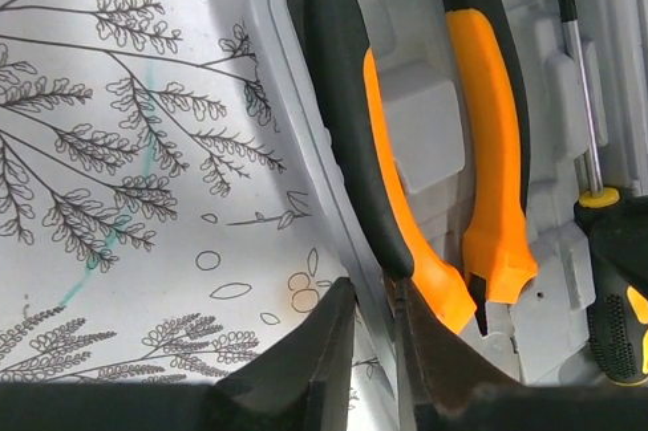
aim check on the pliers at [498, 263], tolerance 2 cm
no
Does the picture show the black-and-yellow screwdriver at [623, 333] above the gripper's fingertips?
no
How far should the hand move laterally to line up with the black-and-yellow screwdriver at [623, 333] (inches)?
right: 3.7 in
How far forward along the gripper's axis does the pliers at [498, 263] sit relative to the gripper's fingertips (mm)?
10 mm
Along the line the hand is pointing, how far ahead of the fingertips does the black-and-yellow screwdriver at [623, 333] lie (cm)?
1.1 cm
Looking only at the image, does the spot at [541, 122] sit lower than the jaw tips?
no
